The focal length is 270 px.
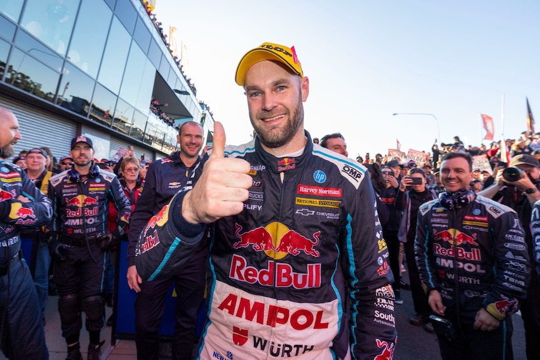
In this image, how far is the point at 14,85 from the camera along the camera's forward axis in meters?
7.50

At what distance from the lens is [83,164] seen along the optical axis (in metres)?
3.59

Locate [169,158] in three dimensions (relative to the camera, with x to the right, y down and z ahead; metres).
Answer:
(-1.30, -0.28, 3.45)

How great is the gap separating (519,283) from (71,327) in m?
4.56

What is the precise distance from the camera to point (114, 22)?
11.5m

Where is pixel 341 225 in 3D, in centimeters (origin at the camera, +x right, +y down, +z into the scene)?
(40, 26, 150)

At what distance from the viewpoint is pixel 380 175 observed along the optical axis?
5.07 metres

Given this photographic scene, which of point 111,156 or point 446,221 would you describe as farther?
point 111,156

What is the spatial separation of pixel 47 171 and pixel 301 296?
625 centimetres

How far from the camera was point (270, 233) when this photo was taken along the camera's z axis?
4.84ft

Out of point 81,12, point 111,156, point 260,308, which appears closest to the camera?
point 260,308

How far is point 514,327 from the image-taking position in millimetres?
4312

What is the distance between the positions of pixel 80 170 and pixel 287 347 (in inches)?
143

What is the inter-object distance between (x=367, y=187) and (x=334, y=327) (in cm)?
79

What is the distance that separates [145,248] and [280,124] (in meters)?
0.97

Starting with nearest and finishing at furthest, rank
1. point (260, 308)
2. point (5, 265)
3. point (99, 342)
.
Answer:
point (260, 308)
point (5, 265)
point (99, 342)

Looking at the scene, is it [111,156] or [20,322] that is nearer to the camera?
[20,322]

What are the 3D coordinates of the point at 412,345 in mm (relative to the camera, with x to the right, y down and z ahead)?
(1986, 2314, 3725)

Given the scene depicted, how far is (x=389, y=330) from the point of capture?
4.41 ft

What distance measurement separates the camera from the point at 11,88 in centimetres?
744

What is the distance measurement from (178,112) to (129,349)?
28604 mm

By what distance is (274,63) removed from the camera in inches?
64.9

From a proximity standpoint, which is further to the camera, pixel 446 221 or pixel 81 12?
pixel 81 12
